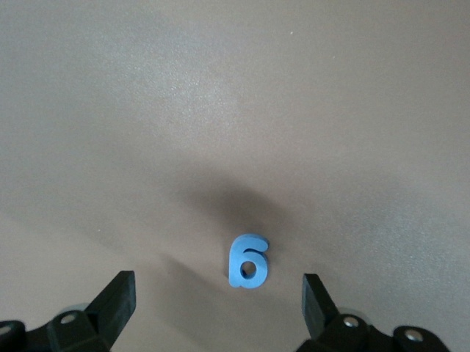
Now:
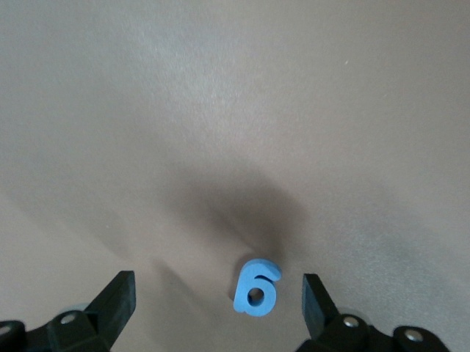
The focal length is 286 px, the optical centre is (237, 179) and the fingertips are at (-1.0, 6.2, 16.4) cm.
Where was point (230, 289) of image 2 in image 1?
[224, 267]
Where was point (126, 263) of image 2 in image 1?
[125, 259]
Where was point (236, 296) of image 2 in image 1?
[230, 272]
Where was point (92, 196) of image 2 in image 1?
[80, 203]
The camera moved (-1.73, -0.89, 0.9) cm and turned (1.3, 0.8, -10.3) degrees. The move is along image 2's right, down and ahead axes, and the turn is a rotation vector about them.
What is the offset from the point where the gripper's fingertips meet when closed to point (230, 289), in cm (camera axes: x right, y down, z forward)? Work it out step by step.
In image 1: (224, 267)
Lens distortion: small
Without the rotation = (224, 267) rotated by (-1.3, -0.8, 10.3) degrees = (204, 270)
Parallax in x = 204 - 230 = -26 px
Pixels from centre = 204 - 237 = -33 px
Depth = (focal length * move right - pixels from centre * move ahead) / parallax = (286 * (-1.73) - (-33) * 0.9) / (-26) = (-494.78 - (-29.7)) / (-26) = -465.08 / (-26) = 17.9 cm
Right of the camera = (x - centre x) * depth / focal length = (230 - 237) * 17.9 / 286 = -0.4 cm
Down from the camera = (y - centre y) * depth / focal length = (289 - 179) * 17.9 / 286 = 6.9 cm
Offset = (right, down, depth) - fingertips = (-0.4, 6.9, 17.9) - (-1.0, 6.2, 16.4) = (0.6, 0.7, 1.5) cm
Between the fingers? maybe
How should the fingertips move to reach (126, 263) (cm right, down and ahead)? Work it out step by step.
In image 1: (125, 259)
Lens distortion: small
Without the rotation = (125, 259) rotated by (-1.3, -0.8, 10.3) degrees = (106, 245)
Parallax in x = 106 - 126 = -20 px
Pixels from centre = 106 - 237 = -131 px
Depth = (focal length * move right - pixels from centre * move ahead) / parallax = (286 * (-1.73) - (-131) * 0.9) / (-20) = (-494.78 - (-117.9)) / (-20) = -376.88 / (-20) = 18.8 cm
Right of the camera = (x - centre x) * depth / focal length = (126 - 237) * 18.8 / 286 = -7.3 cm
Down from the camera = (y - centre y) * depth / focal length = (263 - 179) * 18.8 / 286 = 5.5 cm
Offset = (right, down, depth) - fingertips = (-7.3, 5.5, 18.8) - (-1.0, 6.2, 16.4) = (-6.3, -0.7, 2.4) cm
Between the fingers? no
